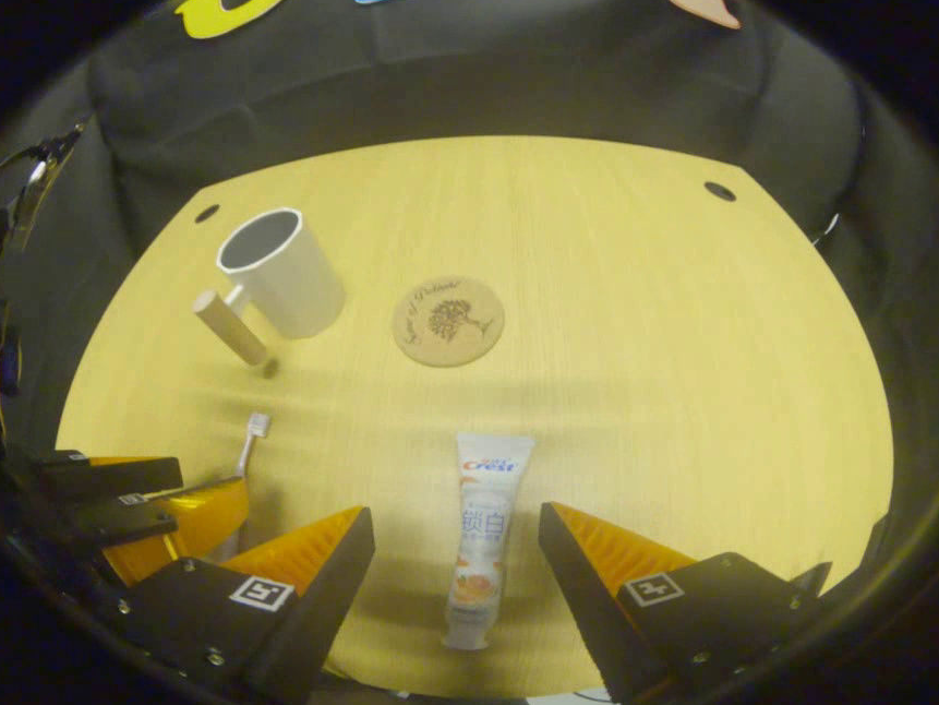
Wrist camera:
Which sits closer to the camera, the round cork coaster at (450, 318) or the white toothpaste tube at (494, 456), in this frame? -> The white toothpaste tube
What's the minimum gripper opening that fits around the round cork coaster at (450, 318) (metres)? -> 0.085 metres
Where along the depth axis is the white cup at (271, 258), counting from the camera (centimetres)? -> 19.4 centimetres
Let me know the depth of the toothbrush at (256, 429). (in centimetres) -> 22.6 centimetres
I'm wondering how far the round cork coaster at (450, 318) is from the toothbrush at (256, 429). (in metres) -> 0.178 metres
